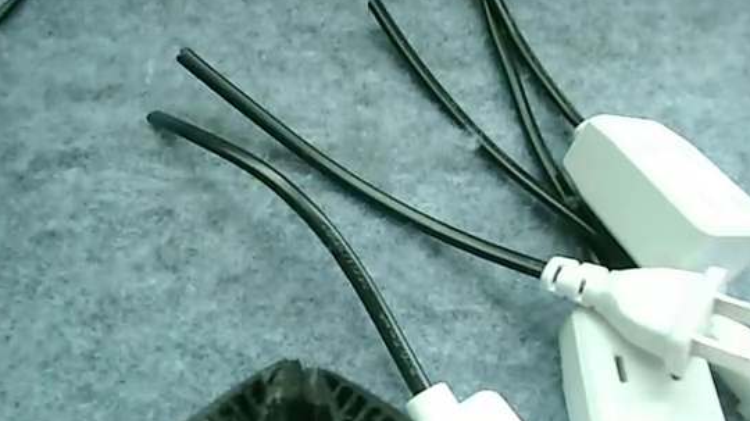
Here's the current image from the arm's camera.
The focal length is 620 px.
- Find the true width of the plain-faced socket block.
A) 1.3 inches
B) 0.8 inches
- A
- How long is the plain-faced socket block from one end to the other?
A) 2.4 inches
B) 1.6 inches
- A
